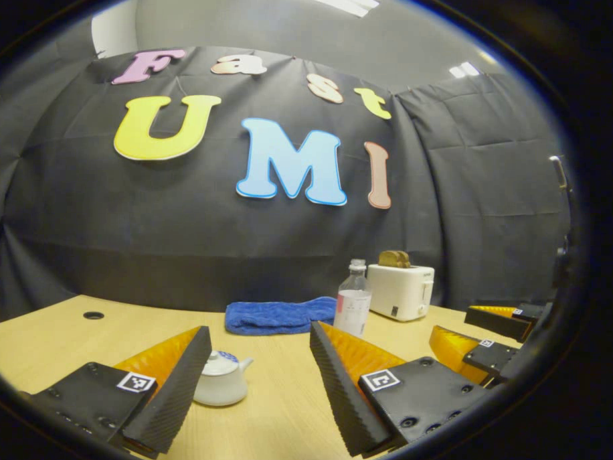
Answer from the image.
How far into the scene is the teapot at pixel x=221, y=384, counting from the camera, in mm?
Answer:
I'd say 166 mm.
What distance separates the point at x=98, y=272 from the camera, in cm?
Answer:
It's 38.9 cm away.
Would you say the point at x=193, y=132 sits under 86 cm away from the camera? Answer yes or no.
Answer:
Yes.
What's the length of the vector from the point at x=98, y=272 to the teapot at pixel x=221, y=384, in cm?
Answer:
Roughly 56.0 cm in a straight line.
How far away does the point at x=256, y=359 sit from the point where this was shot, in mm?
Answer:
It's roughly 312 mm from the lens.
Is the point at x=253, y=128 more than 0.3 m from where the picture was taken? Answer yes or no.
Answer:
Yes.
